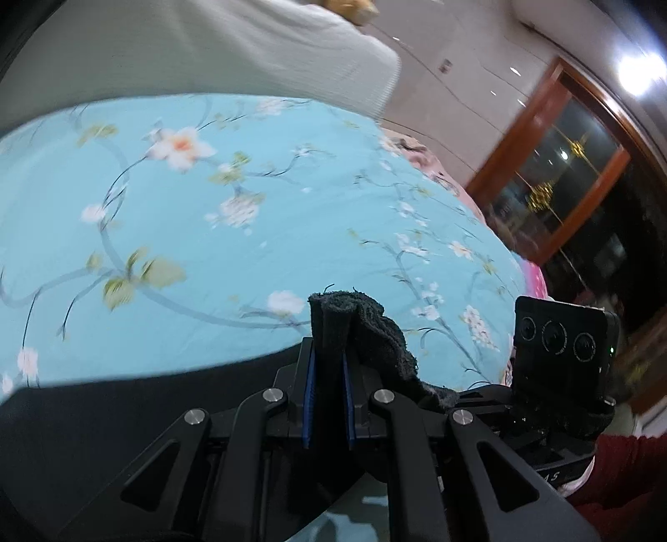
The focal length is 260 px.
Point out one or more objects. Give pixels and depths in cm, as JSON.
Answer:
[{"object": "light blue floral bedsheet", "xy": [209, 234], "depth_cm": 27.0}, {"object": "pants", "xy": [375, 334], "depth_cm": 10.4}]

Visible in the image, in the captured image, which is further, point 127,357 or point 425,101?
point 425,101

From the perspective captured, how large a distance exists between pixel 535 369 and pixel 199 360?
250 mm

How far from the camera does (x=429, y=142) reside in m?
1.492

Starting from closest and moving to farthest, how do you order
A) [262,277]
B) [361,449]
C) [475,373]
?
[361,449]
[262,277]
[475,373]

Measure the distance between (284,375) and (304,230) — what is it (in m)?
0.267

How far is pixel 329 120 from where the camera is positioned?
58.1cm

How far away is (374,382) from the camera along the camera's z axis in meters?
0.085

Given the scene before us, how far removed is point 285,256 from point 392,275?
0.150m

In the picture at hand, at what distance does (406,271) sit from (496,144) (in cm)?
190.6

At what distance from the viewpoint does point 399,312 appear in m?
0.308

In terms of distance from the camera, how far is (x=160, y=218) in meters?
0.248

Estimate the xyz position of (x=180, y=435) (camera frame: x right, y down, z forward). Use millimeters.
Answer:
(-41, 43, 53)

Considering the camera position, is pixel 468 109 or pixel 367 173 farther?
pixel 468 109

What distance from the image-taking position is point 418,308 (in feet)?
1.078

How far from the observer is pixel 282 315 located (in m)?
0.245

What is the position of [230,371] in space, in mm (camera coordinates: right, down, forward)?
(-76, 71, 180)

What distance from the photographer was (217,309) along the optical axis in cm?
22.0
